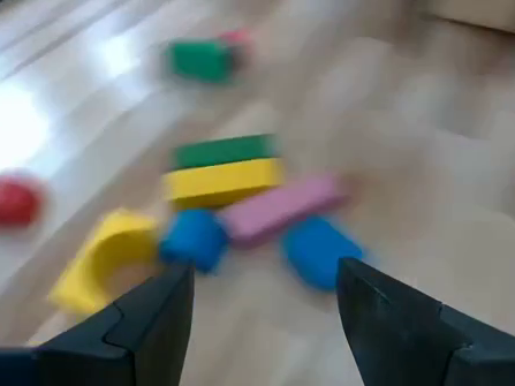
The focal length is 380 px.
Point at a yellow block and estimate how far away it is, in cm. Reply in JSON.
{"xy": [211, 186], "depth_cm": 25.3}
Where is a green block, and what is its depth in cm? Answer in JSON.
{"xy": [231, 150], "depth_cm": 27.4}
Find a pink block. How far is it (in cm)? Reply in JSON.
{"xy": [262, 214], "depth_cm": 23.9}
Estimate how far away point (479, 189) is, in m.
0.264
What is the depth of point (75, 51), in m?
0.376
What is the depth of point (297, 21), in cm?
40.0
